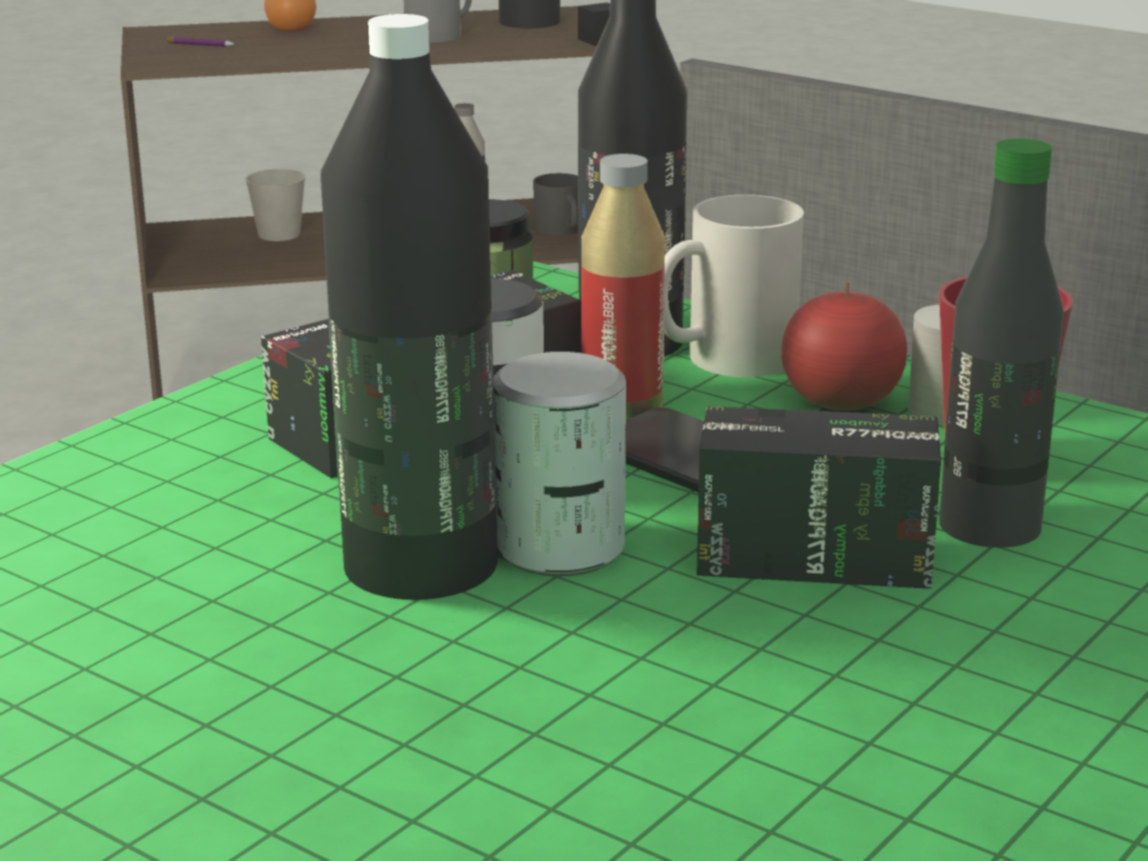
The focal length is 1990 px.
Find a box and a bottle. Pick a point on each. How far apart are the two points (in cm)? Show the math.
Box: pixel (818, 496), depth: about 109.2 cm
Bottle: pixel (1004, 364), depth: about 110.5 cm
Gap in the image plane: about 12.8 cm
Depth gap = 110.5 - 109.2 = 1.3 cm
Total distance = sqrt(gap in the image plane^2 + depth gap^2) = sqrt(12.8^2 + 1.3^2) = 12.9 cm
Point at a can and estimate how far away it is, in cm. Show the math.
Position in the image: (560, 463)
Edges: (559, 352), (559, 576)
Apparent size = 576 - 352 = 224 px
Real size: about 12.7 cm
Depth = focal length * real size / apparent size = 1990 * 12.7 / 224 = 112.8 cm
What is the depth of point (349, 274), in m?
1.031
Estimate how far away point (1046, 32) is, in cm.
567.4
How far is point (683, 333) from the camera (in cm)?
138.5
